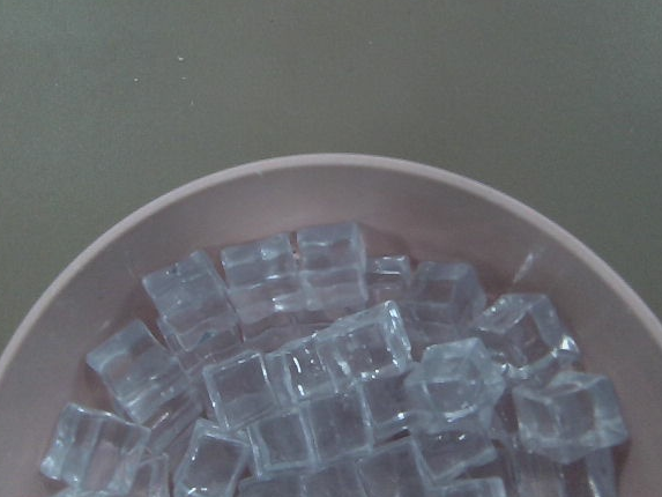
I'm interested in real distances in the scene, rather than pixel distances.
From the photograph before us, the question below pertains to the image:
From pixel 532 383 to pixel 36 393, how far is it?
0.494 feet

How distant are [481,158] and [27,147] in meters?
0.225

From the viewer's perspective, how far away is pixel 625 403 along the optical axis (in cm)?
15.7

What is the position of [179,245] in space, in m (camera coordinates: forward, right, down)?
(0.172, -0.048, -0.001)

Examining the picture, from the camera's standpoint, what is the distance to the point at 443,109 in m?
0.250

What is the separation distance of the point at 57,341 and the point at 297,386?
0.076 meters

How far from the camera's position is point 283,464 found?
0.596 feet

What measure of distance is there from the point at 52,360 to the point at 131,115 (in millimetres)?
149

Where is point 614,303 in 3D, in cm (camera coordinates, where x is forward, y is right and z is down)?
(13.7, 7.3, 1.4)

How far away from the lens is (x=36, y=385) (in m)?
0.159

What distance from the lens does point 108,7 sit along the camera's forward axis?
28.2cm

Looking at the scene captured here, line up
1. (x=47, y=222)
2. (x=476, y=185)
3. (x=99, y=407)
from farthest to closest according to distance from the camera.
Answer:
(x=47, y=222), (x=99, y=407), (x=476, y=185)

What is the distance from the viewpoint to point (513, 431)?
0.172 m

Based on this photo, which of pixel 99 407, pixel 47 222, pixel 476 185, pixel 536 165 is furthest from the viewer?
pixel 47 222

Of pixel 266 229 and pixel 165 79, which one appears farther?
pixel 165 79

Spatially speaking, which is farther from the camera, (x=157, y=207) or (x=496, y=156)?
(x=496, y=156)

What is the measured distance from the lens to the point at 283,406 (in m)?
0.183

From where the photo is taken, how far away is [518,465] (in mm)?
173

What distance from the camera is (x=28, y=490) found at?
16.0 cm

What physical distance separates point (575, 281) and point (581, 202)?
0.341ft

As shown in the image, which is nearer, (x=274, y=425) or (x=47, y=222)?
(x=274, y=425)

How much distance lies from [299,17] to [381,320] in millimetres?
166

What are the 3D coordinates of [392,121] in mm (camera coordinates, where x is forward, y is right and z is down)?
(252, 29, -59)
